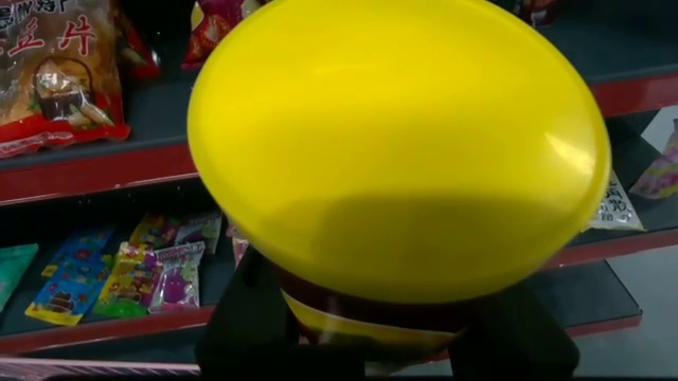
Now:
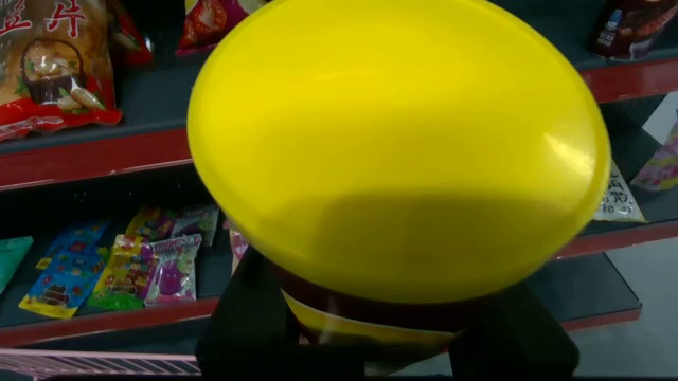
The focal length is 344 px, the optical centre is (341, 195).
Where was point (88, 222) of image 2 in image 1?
[93, 230]
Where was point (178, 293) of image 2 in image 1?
[182, 301]
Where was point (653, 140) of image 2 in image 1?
[652, 148]
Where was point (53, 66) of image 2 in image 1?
[64, 83]
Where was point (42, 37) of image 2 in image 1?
[54, 55]
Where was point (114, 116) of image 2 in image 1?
[123, 132]
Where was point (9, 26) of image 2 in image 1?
[21, 45]
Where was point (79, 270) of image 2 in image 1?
[85, 277]
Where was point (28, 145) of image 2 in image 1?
[39, 160]
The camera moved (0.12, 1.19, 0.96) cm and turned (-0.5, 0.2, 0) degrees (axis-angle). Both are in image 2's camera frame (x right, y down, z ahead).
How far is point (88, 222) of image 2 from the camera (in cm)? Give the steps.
Match in image 1: (93, 230)
Lens distortion: small
Corrected for the turn = (93, 230) rotated by (0.5, -0.2, 0) degrees = (91, 227)
Shift in y = 227 − 222 = 5 px, too small to triangulate
Depth ≈ 80.5 cm
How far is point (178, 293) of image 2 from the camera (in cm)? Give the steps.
Match in image 1: (182, 301)
Lens distortion: small
Corrected for the turn = (182, 301) rotated by (0.5, -0.2, 0) degrees = (181, 298)
Shift in y = 298 − 293 = 5 px, too small to triangulate
Depth ≈ 66.6 cm
